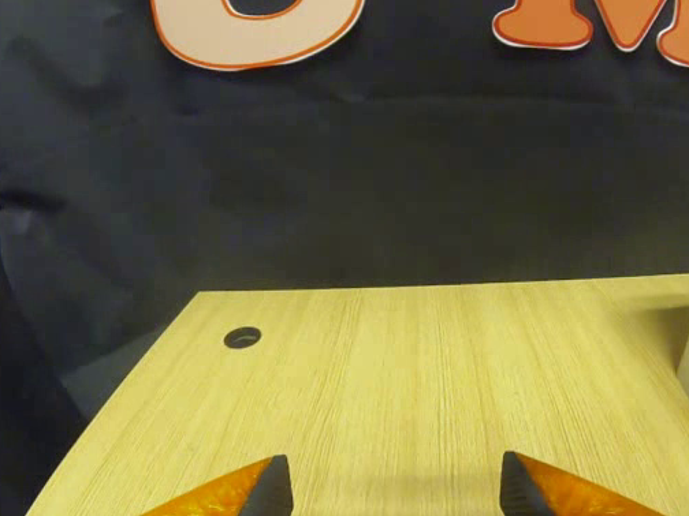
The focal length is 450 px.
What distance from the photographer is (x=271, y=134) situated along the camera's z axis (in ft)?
1.618

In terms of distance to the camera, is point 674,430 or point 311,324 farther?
point 311,324

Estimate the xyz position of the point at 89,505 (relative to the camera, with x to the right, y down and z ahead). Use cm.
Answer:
(-26.1, 26.7, 31.0)

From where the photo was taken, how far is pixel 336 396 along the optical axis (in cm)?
44.3

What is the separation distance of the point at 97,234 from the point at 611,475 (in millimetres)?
698

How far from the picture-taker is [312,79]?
1.483 ft

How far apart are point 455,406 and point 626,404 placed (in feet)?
0.601

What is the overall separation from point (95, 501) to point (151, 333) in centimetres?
36.5

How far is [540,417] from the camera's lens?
1.211 ft

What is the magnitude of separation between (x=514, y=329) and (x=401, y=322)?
14.5 cm

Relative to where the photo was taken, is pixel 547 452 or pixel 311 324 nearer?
pixel 547 452

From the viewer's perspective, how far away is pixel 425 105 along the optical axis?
0.454m

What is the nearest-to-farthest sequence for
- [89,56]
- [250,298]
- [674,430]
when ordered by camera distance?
[674,430] → [89,56] → [250,298]

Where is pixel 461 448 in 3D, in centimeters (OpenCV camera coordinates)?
(10.2, 19.6, 35.1)

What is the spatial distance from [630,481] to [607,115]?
0.450 m

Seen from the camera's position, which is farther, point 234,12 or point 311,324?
point 311,324

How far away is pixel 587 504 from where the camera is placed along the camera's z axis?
0.094 m

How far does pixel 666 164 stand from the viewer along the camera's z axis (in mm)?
448

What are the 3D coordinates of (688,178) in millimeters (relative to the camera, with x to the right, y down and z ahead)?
(457, -132, 448)

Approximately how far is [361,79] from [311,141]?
100mm

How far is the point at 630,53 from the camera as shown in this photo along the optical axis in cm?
37.6

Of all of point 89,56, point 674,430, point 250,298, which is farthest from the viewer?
point 250,298

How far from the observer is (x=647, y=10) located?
333 mm
